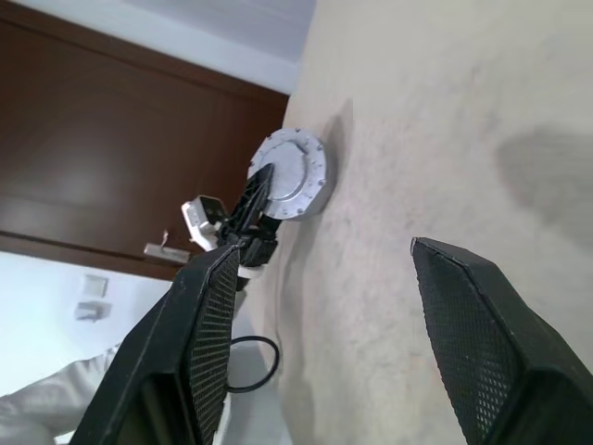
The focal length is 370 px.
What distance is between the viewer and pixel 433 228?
0.583ft

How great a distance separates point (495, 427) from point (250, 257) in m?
0.320

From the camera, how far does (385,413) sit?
17.9 centimetres

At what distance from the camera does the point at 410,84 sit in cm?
22.3

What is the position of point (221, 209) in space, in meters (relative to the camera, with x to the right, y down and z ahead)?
(-0.079, -0.014, 0.411)

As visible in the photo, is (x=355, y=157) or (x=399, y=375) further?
(x=355, y=157)

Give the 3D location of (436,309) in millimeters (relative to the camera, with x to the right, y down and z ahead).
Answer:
(35, 21, 89)

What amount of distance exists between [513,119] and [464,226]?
4.7 centimetres

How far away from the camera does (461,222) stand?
161mm

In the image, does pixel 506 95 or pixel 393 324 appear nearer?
pixel 506 95

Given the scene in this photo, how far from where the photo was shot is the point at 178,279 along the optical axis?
3.01 inches

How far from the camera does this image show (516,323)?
2.50 inches

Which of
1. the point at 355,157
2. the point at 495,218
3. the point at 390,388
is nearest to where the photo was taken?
the point at 495,218

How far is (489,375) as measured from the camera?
6.6 cm

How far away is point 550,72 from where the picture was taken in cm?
13.3

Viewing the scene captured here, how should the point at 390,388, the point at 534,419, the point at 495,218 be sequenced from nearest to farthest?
the point at 534,419
the point at 495,218
the point at 390,388

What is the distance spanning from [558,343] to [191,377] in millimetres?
62

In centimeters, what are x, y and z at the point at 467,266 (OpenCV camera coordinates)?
(3.7, 0.9, 7.7)

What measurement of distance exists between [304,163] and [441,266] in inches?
10.37

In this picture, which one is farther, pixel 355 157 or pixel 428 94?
pixel 355 157

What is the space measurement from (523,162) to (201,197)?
0.326m

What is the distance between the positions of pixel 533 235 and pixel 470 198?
0.036 m

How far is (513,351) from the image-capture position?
0.060 meters
